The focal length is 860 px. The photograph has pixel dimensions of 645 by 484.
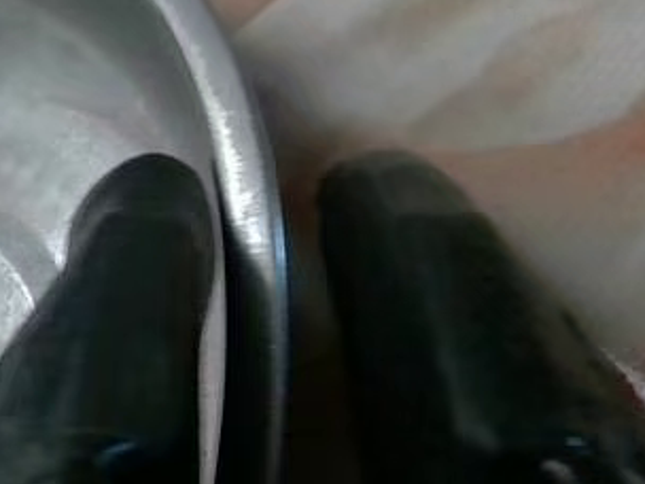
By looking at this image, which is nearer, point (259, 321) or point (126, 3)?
point (259, 321)

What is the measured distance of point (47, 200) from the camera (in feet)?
0.491

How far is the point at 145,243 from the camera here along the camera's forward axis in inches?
3.13

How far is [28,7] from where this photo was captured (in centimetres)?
15.1

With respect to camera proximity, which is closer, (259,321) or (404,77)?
(259,321)

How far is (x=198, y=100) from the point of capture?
0.354 ft

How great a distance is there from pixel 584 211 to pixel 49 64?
0.100 m

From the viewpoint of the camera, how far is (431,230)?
3.64 inches

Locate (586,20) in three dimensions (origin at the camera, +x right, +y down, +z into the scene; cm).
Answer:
(3.4, -2.9, 11.5)

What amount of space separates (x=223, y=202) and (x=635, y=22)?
57 millimetres

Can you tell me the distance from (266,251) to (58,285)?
2.5 cm

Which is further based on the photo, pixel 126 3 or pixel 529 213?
pixel 126 3

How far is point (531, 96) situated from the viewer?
0.114m

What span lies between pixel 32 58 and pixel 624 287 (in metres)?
0.112

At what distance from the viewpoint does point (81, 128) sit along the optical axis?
151mm

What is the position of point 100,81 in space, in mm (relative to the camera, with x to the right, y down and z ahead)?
(-40, -29, 149)

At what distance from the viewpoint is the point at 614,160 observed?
0.106 meters

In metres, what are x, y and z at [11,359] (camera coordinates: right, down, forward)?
(-0.026, 0.010, 0.069)

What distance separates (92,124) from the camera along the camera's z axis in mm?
150
